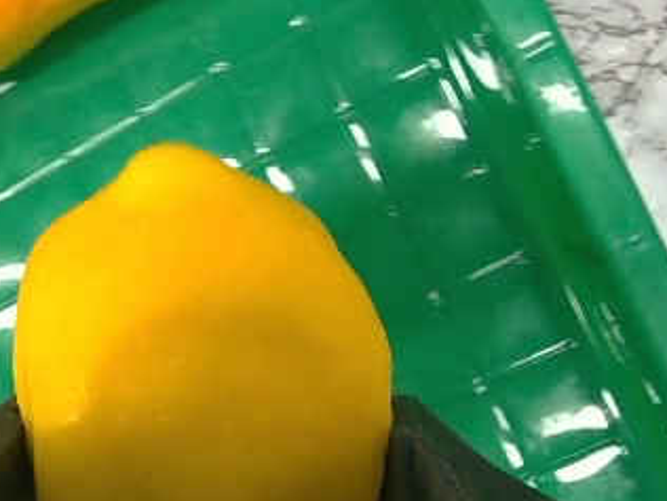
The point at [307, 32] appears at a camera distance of 228 millimeters.
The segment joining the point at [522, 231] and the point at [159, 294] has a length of 134 millimeters.
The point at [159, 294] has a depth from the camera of 113 millimeters.
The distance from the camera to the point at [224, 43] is 230 millimeters.
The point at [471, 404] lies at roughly 230 millimeters from the camera.
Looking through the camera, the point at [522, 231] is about 225 millimeters away.
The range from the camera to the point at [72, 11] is 211 millimeters.
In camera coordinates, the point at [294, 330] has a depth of 118 millimeters.
